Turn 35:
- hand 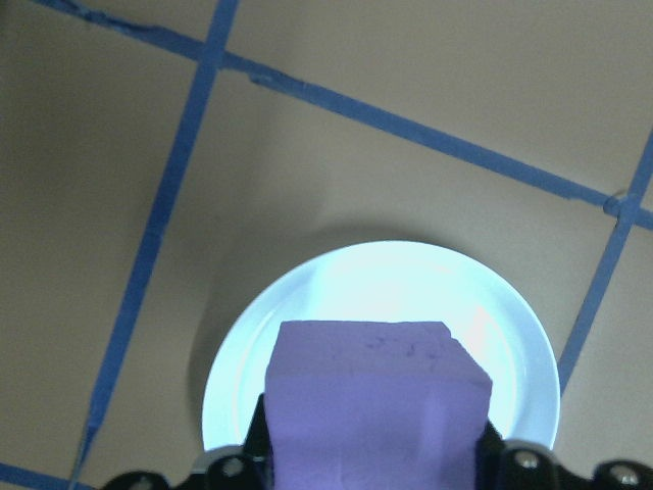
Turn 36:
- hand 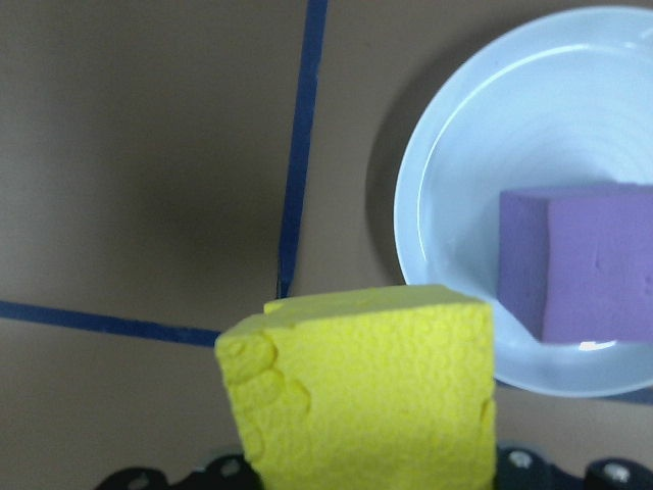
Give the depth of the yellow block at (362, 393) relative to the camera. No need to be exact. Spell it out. one hundred eight millimetres
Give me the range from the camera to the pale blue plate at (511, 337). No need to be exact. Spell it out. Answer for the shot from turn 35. two hundred sixty-three millimetres
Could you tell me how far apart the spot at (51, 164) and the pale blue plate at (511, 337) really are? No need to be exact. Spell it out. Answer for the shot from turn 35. two hundred fifty-eight millimetres
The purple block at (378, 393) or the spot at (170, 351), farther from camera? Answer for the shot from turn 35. the spot at (170, 351)
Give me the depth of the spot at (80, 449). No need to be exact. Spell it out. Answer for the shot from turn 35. two hundred fifty-three millimetres
